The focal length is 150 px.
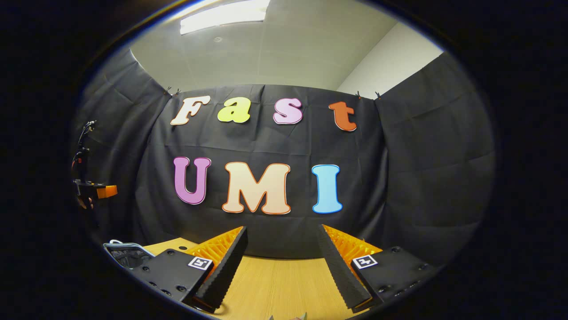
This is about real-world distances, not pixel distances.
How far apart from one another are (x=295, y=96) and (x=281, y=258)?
4.087 feet

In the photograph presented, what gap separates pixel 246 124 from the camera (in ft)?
2.819

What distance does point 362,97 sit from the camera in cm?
103.5

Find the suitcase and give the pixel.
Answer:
(126, 254)

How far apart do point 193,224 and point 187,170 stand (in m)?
0.379

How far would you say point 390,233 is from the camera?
0.674 meters

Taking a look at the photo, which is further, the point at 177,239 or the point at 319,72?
the point at 319,72

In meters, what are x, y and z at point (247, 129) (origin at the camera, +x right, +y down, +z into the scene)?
(-0.231, -0.242, 0.849)

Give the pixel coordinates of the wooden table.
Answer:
[275, 280]

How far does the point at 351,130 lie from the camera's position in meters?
0.913

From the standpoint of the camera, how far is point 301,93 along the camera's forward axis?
0.977m

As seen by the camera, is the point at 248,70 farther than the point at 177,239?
Yes

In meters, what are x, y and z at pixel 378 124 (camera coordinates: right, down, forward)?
(0.794, -0.375, 0.960)

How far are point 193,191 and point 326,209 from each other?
2.563 ft

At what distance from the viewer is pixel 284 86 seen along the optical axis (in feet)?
3.258

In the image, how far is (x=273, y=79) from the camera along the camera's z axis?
2.111 metres

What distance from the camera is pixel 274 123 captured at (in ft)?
2.896

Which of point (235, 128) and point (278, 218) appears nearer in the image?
point (278, 218)

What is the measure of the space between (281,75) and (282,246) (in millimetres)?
2606
